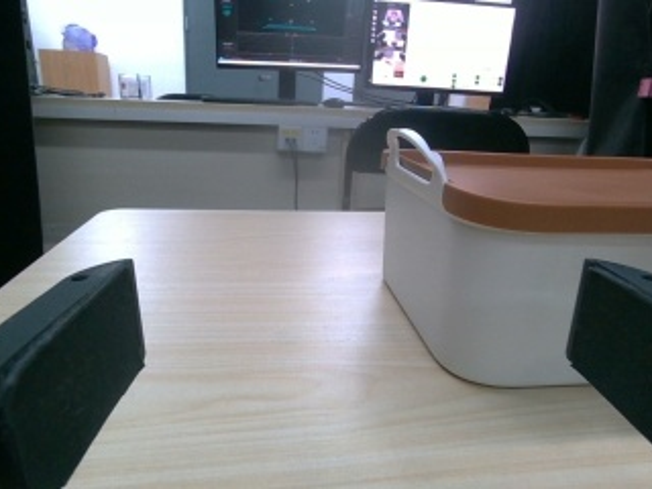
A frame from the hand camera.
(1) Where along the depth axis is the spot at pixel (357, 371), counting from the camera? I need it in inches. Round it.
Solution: The camera sees the spot at pixel (357, 371) at a depth of 9 inches.
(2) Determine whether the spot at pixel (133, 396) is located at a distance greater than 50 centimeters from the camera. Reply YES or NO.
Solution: NO.
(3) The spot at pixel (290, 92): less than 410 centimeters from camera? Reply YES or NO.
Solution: YES.
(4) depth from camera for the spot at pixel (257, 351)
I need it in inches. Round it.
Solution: The spot at pixel (257, 351) appears at a camera distance of 10 inches.
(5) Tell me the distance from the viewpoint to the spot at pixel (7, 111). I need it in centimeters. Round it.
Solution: The range from the camera to the spot at pixel (7, 111) is 107 centimeters.
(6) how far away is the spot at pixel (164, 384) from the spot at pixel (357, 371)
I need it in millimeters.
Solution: Measured in 3D, the distance from the spot at pixel (357, 371) to the spot at pixel (164, 384) is 101 millimeters.
